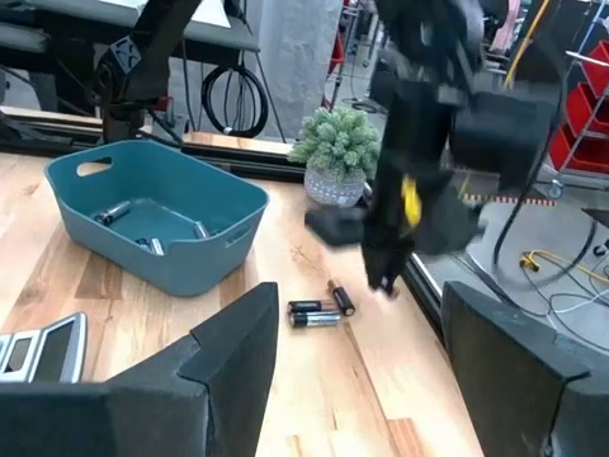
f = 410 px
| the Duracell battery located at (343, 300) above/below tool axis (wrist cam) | down by 17.1 cm |
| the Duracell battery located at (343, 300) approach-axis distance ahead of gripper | 29.2 cm |
